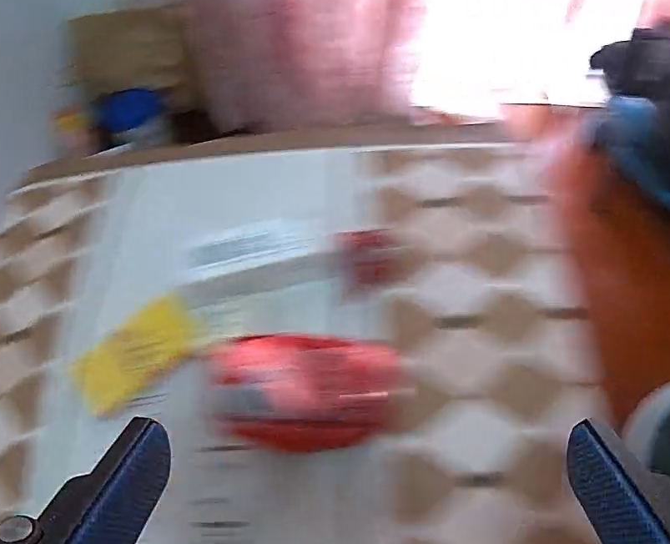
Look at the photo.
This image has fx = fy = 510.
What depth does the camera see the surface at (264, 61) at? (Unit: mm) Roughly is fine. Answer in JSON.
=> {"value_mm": 884}
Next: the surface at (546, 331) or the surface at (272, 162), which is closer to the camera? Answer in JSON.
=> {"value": "surface at (546, 331)"}
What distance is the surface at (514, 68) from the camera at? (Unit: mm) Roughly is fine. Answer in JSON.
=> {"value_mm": 1070}
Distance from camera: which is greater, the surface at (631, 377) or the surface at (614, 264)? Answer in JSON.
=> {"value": "surface at (614, 264)"}
